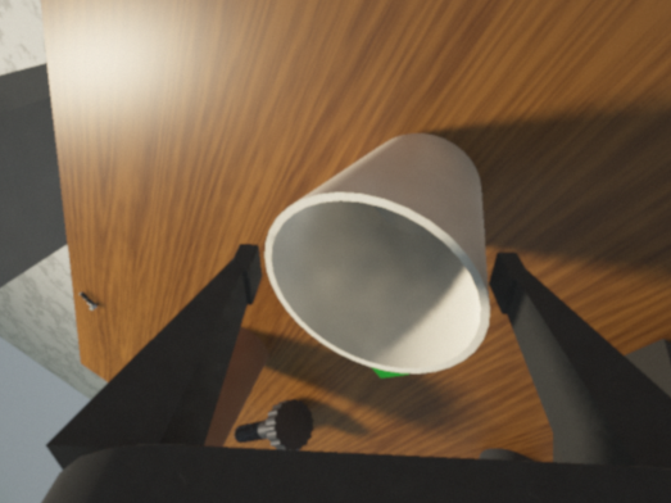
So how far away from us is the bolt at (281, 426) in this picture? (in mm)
397 mm
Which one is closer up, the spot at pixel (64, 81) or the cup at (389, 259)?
the cup at (389, 259)
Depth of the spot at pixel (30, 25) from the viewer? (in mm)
1305 mm
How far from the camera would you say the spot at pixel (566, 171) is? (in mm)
176 mm
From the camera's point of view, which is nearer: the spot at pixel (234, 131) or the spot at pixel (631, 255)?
the spot at pixel (631, 255)
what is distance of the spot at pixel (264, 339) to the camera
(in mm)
377 mm
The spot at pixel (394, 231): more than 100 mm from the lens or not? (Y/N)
Y
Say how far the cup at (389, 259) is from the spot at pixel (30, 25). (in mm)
1704 mm
